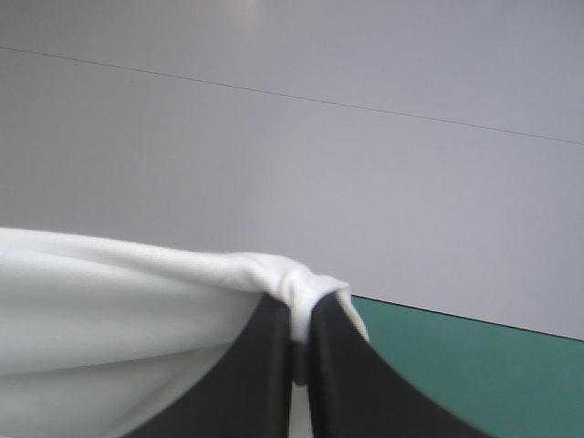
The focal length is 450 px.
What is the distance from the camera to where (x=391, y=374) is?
78 mm

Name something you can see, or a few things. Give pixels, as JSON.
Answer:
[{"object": "T-shirt", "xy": [137, 310]}]

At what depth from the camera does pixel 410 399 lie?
2.72 inches

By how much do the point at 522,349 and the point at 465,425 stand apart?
1.349 feet

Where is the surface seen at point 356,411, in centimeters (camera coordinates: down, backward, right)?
(3.1, -6.6, 0.9)

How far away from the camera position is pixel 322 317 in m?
0.098

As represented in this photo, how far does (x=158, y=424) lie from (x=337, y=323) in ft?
0.143

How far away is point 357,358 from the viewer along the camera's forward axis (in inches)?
3.25

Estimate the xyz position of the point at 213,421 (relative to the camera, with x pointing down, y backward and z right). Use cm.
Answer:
(3.1, -6.3, -1.1)

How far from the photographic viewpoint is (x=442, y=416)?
64 millimetres

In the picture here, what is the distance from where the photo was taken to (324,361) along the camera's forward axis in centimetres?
8.2

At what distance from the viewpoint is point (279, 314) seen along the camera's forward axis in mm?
99

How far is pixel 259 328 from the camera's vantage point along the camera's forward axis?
0.307ft
